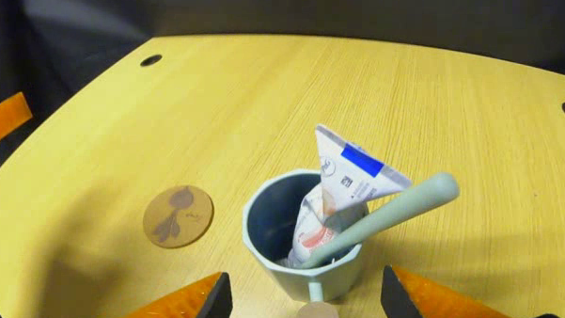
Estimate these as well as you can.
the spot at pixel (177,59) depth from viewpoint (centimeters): 61
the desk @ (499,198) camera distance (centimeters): 24
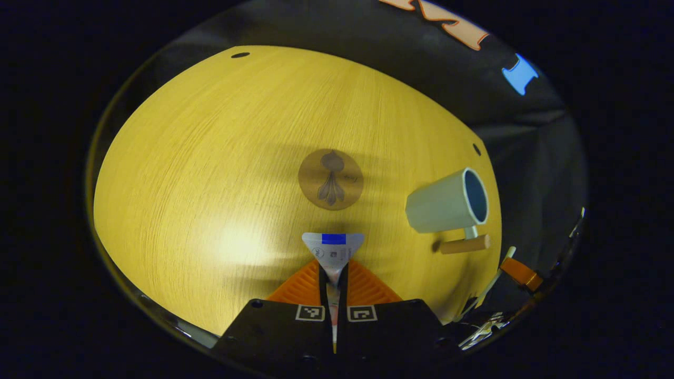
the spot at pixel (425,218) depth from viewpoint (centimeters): 20
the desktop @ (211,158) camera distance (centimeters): 16
